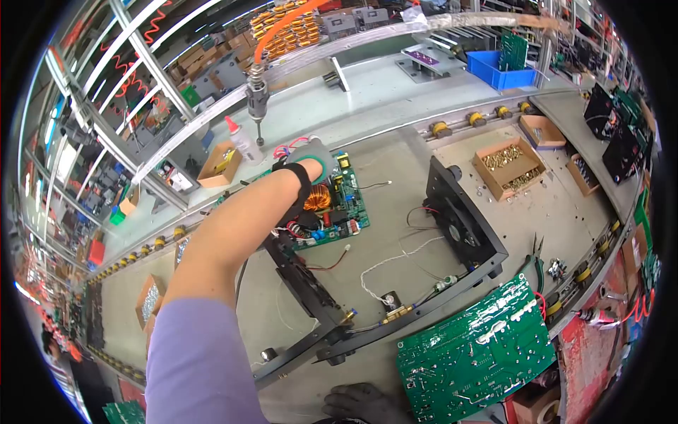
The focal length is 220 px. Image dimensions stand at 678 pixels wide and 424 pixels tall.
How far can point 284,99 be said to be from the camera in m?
0.796

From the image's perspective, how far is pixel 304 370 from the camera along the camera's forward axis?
29.9 centimetres

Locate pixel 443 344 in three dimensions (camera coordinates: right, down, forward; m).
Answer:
(0.150, 0.193, 0.229)

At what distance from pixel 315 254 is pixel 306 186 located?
162 mm

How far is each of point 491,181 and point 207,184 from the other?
0.828 metres

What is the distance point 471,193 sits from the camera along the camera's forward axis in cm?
48.1

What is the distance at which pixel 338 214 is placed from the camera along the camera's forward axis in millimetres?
433

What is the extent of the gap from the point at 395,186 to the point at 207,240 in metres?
0.377

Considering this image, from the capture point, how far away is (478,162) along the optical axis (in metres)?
0.477

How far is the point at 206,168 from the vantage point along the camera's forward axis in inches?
25.19

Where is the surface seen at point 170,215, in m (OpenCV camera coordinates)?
(-0.617, 0.034, 0.630)

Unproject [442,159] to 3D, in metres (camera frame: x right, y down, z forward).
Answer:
(0.303, -0.135, 0.551)

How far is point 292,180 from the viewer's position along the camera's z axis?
281 millimetres

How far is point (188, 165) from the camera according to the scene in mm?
599

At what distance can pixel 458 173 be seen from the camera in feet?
0.975

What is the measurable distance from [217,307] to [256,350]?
300 millimetres
